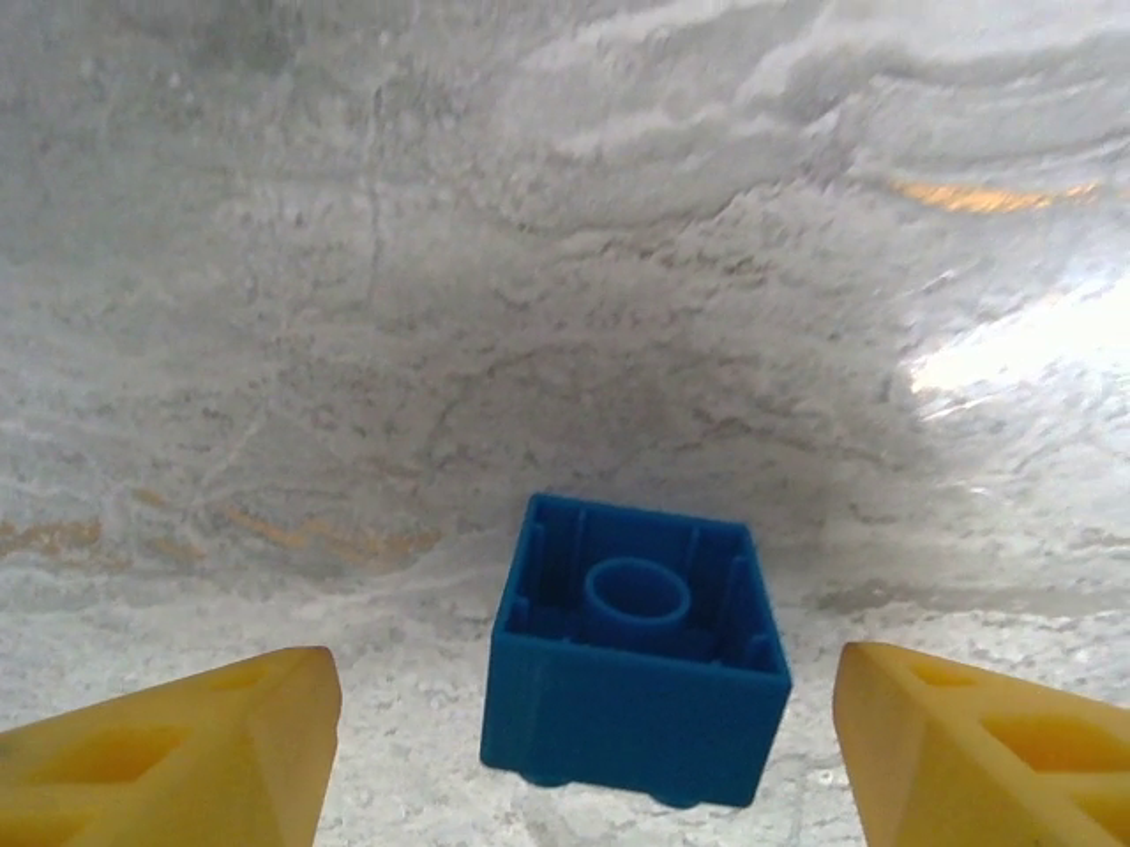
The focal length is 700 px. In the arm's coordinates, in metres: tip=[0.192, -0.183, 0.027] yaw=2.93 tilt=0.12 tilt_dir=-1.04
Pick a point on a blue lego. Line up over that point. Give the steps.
Blue lego: at (638, 652)
Spot straight below the gripper: (583, 685)
Offset right in the picture ≈ 0.007 m
Offset up in the picture ≈ 0.015 m
Picture right, in the arm's axes = (cos(yaw), sin(yaw)) = (cos(2.93), sin(2.93)) = (-0.978, 0.210)
Picture up, in the arm's axes = (-sin(yaw), cos(yaw)) = (-0.210, -0.978)
Move = offset right · picture right + offset up · picture up = 0.007 · (-0.978, 0.210) + 0.015 · (-0.210, -0.978) = (-0.010, -0.013) m
New position = tip + move = (0.192, -0.183) + (-0.010, -0.013) = (0.182, -0.196) m
Length of the move = √((-0.010)² + (-0.013)²) = 0.016 m
Lined up to begin with (within 0.02 m)? 0.016 < 0.02, so yes
